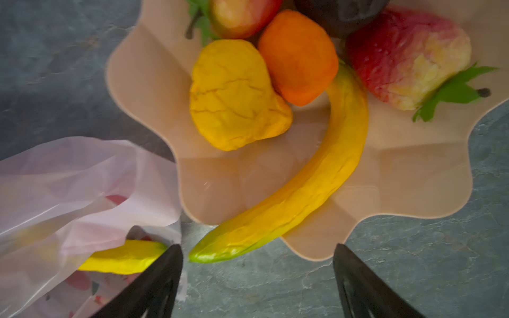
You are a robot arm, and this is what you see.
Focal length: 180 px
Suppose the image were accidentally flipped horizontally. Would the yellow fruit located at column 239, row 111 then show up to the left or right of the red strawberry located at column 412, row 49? right
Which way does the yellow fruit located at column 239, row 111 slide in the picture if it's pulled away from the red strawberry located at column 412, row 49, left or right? left
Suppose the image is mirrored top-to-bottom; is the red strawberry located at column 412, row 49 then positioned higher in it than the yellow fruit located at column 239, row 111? no
